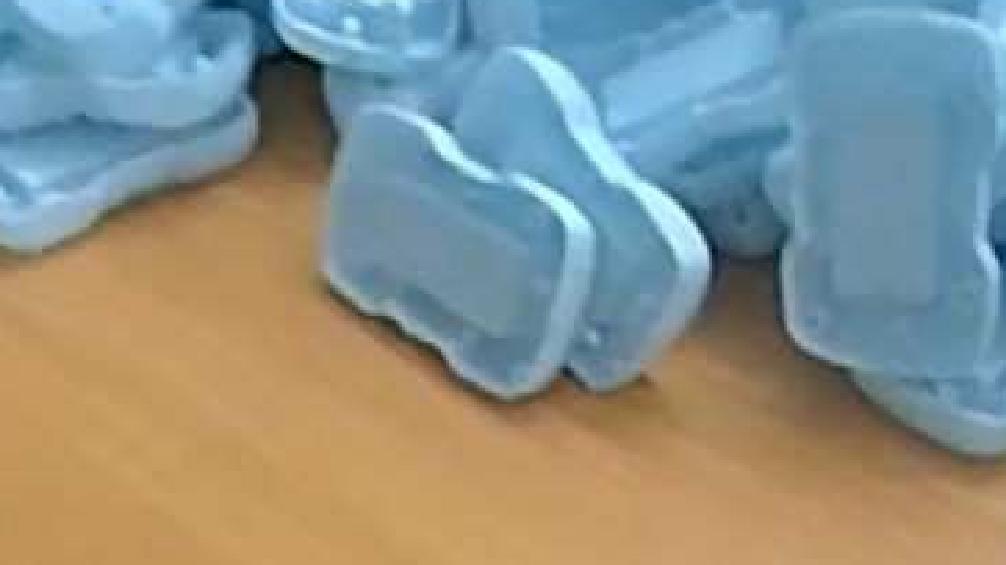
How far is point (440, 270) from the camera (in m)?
0.500
